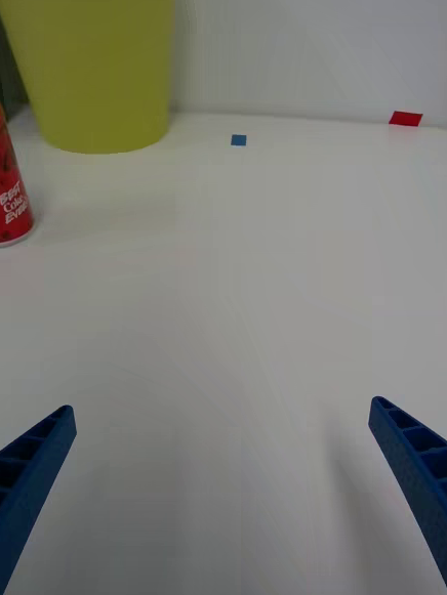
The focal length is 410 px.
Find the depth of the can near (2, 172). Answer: ~11.0in.
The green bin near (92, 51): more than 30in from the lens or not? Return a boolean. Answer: False
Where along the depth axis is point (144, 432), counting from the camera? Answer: ~7.9in.
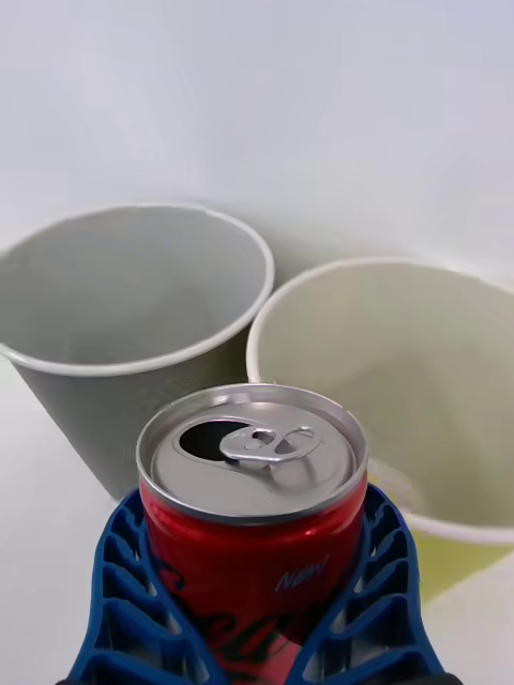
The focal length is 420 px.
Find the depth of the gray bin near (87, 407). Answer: ~10.3in.
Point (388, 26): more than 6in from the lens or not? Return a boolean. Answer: True
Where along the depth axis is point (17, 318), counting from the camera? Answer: ~12.1in.
